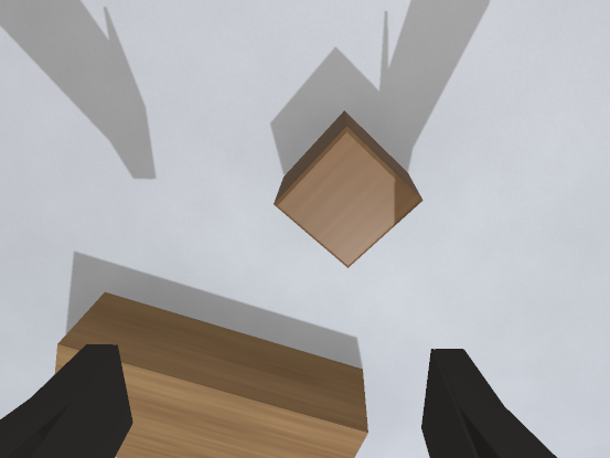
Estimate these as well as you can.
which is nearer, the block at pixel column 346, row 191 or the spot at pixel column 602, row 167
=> The block at pixel column 346, row 191.
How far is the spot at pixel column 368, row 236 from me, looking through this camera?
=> That's 12.6 cm.
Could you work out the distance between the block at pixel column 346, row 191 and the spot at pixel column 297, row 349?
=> About 8.6 cm, straight-line.
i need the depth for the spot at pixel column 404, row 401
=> Around 18.9 cm.
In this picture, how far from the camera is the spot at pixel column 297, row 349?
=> Approximately 18.1 cm.
